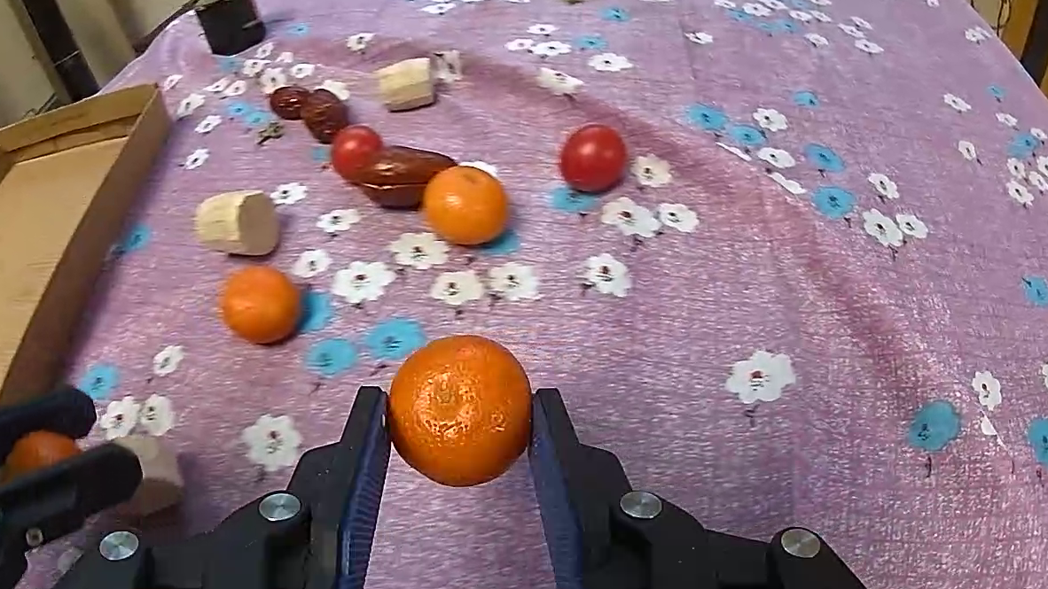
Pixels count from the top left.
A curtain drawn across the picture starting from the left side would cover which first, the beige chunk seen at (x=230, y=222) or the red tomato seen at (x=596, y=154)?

the beige chunk

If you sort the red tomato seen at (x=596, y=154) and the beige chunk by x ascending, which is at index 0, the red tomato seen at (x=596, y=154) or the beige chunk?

the beige chunk

